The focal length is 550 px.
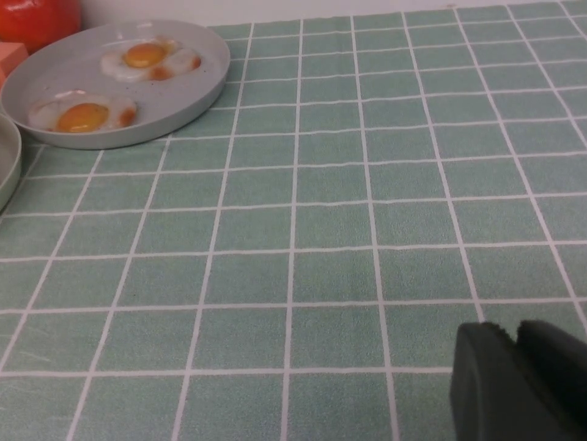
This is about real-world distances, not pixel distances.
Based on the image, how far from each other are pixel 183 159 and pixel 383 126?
0.480 feet

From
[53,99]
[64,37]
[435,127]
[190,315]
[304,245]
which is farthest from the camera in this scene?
[64,37]

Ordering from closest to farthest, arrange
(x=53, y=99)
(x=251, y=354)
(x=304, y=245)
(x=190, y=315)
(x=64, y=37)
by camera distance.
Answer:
(x=251, y=354) < (x=190, y=315) < (x=304, y=245) < (x=53, y=99) < (x=64, y=37)

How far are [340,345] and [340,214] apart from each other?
95 mm

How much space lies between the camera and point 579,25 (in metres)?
0.496

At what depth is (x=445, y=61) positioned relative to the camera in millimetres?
467

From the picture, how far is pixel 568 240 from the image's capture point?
0.310 m

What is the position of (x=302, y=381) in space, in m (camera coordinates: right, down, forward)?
(0.004, 0.075, 0.257)

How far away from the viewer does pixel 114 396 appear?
258mm

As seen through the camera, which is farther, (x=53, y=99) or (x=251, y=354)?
(x=53, y=99)

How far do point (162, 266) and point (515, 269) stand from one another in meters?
0.194

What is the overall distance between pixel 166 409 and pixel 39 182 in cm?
21.3

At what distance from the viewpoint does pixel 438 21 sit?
0.523 meters

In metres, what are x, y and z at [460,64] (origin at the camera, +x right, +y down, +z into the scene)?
(0.137, -0.128, 0.462)

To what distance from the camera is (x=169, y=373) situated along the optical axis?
26.5cm

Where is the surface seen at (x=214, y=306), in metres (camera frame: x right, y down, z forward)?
(-0.042, 0.046, 0.294)

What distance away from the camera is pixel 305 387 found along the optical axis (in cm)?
25.5

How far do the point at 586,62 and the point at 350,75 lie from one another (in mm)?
185

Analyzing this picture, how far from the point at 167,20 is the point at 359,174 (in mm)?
274

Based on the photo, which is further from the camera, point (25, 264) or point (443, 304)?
point (25, 264)

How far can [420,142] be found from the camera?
1.271 feet

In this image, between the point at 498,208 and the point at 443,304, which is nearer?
the point at 443,304

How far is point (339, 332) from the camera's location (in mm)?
275
